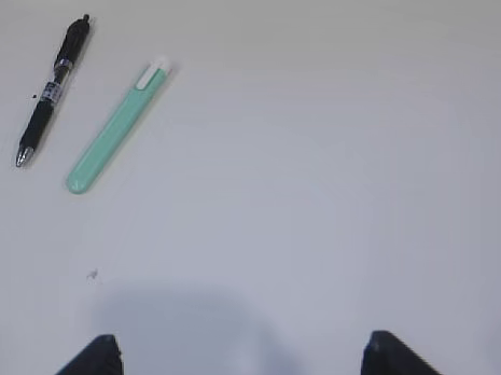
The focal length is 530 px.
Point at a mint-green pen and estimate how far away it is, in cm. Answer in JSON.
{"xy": [86, 171], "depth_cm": 36.9}
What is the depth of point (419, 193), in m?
0.360
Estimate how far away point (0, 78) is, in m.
0.418
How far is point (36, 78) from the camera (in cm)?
41.6
